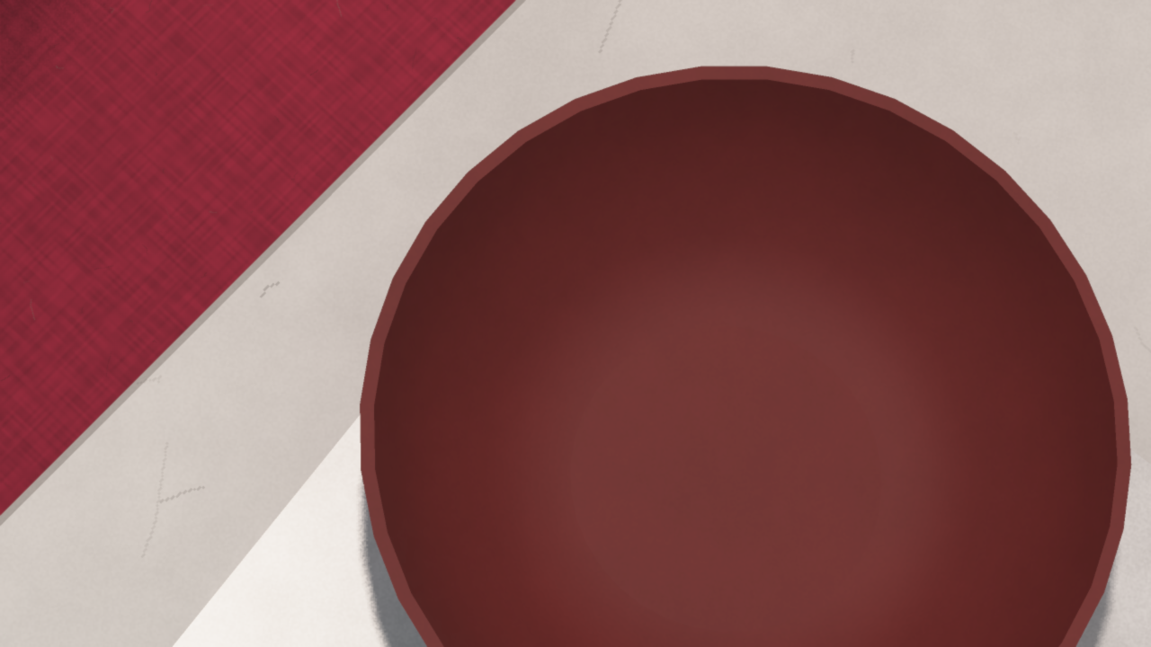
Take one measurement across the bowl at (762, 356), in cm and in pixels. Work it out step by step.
True size ≈ 15.9 cm
Edges: (368, 356), (1117, 356)
Size in the image = 1117 - 368 = 749 px
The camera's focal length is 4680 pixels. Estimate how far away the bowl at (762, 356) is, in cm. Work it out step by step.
Depth = focal length × true size / size in the image = 4680 × 15.9 / 749 = 99.3 cm
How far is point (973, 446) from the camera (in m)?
1.023
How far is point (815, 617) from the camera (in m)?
1.018
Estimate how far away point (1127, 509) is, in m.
1.034
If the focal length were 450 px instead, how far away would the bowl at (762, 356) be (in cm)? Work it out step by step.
Depth = focal length × true size / size in the image = 450 × 15.9 / 749 = 9.6 cm
